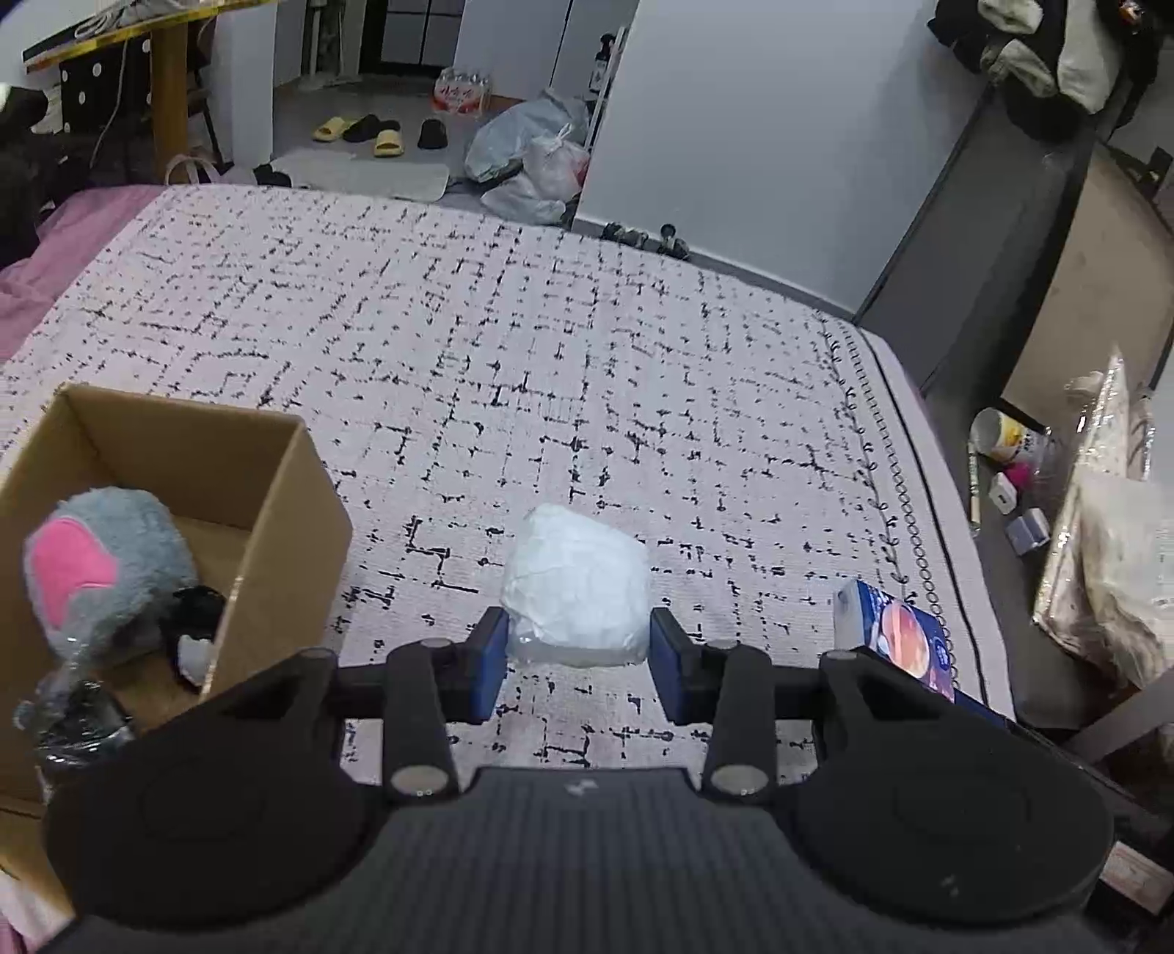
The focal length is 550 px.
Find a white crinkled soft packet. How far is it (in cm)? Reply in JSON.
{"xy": [577, 588], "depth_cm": 14.2}
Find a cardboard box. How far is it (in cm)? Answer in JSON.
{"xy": [242, 481], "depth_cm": 20.7}
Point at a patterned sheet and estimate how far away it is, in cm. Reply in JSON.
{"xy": [470, 369], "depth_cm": 37.4}
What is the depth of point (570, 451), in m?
0.349
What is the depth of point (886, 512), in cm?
38.8
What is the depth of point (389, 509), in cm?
29.1
